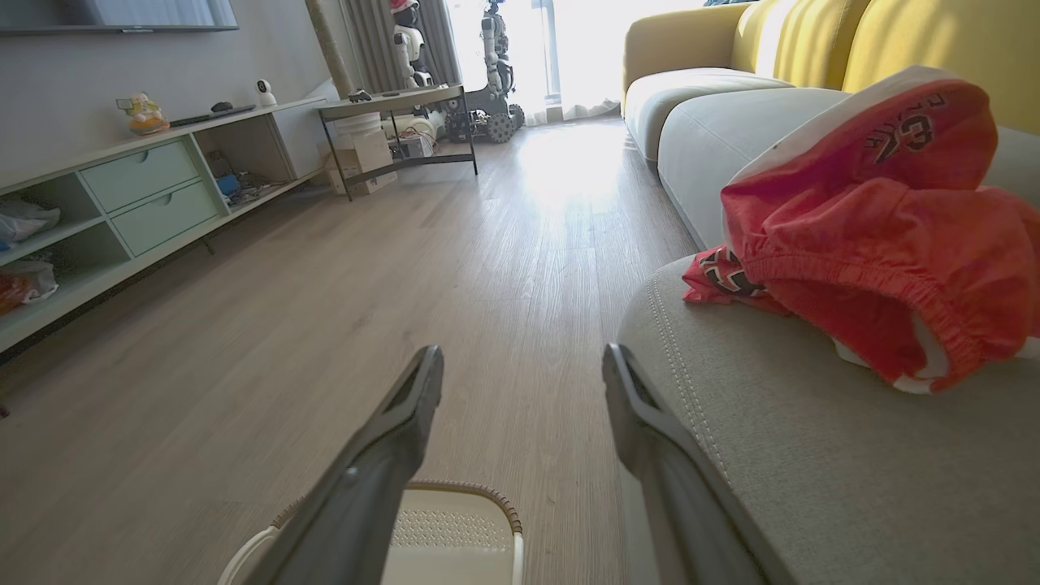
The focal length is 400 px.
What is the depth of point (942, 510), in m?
0.186
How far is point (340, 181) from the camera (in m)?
2.308
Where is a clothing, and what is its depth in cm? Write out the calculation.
Pixel: (890, 249)
Endpoints: (827, 110), (951, 385)
Apparent size = sqrt((951 - 827)**2 + (385 - 110)**2) = 302 px
Physical size ~ 16.8 cm
Depth = focal length * physical size / apparent size = 400 * 16.8 / 302 = 22.3 cm
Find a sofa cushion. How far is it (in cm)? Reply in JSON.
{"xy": [882, 478], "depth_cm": 20.6}
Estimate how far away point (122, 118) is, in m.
1.609
